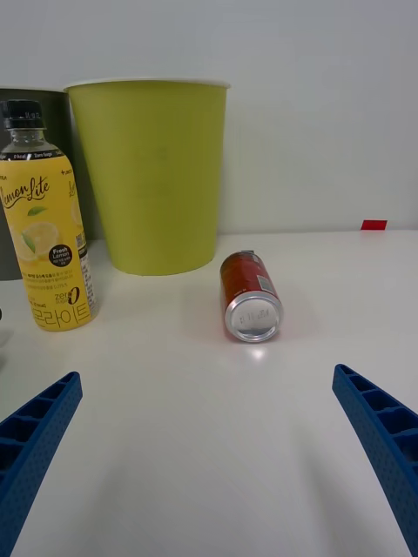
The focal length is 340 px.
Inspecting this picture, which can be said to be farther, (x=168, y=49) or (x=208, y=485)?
(x=168, y=49)

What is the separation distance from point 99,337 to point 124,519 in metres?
0.179

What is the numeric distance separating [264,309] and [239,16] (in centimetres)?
43.2

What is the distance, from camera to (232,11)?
0.470 m

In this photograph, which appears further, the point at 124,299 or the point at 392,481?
the point at 124,299

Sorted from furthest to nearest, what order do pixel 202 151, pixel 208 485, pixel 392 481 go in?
1. pixel 202 151
2. pixel 208 485
3. pixel 392 481

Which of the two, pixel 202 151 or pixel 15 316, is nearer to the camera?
pixel 15 316

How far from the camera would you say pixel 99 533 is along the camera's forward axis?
17.0 centimetres

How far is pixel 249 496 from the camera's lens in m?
0.185

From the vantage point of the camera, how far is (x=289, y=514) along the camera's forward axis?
0.176 meters

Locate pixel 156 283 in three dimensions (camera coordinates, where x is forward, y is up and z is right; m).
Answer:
(0.436, -0.005, -0.066)

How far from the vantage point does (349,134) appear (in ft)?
1.810

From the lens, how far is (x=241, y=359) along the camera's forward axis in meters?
0.292

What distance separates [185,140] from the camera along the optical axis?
1.274 feet

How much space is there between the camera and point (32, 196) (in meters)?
0.282

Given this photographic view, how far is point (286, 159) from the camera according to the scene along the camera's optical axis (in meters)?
0.564

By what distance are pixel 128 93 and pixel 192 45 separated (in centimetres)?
20.7

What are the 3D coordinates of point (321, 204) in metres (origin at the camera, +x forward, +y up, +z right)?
(0.602, 0.131, 0.201)

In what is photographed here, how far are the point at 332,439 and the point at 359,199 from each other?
1.612 ft

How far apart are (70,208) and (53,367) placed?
14.1cm

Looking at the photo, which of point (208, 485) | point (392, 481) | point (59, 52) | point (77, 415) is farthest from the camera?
point (59, 52)

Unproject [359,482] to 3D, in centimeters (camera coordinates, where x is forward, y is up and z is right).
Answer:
(19.0, -11.4, 8.5)

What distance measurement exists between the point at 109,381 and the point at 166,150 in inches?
10.07
